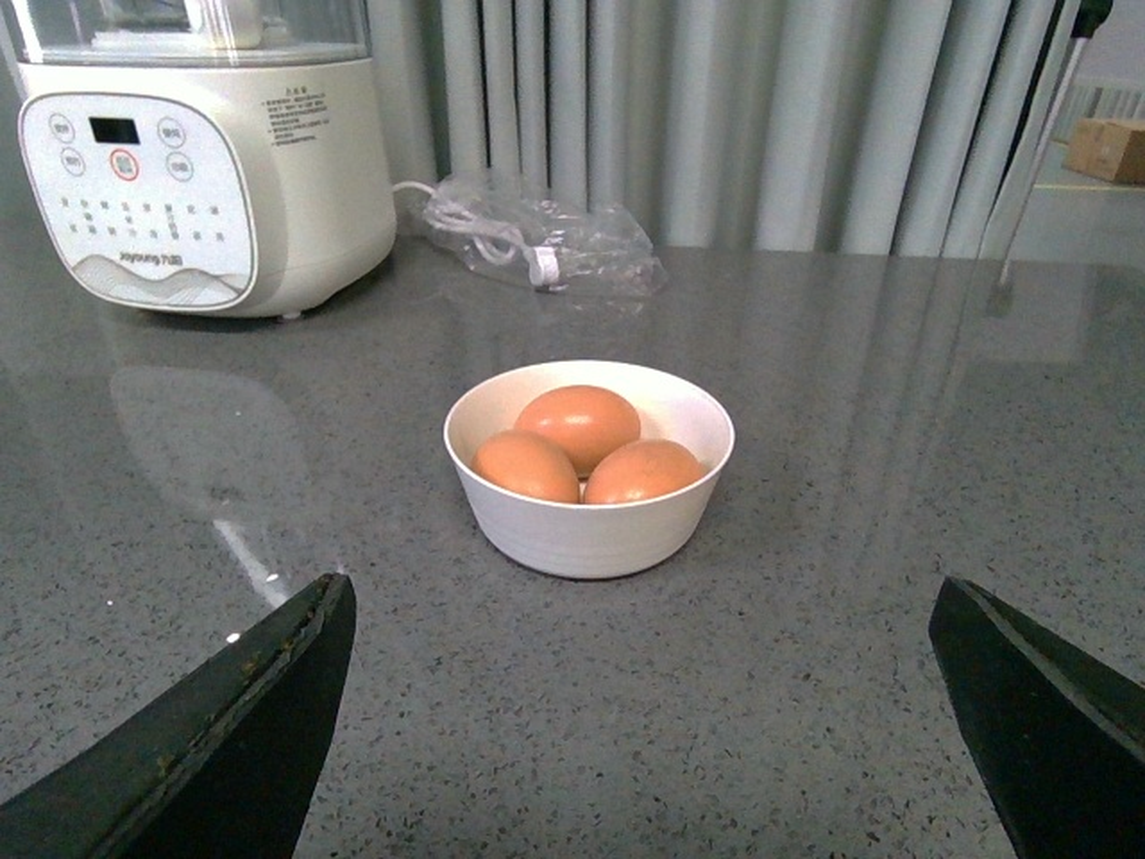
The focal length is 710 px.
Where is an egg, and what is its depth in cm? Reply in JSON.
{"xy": [646, 469], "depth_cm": 27.0}
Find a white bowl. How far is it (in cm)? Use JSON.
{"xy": [575, 541], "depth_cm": 26.0}
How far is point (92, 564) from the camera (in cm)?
28.9
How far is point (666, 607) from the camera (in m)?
0.271
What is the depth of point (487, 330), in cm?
51.1
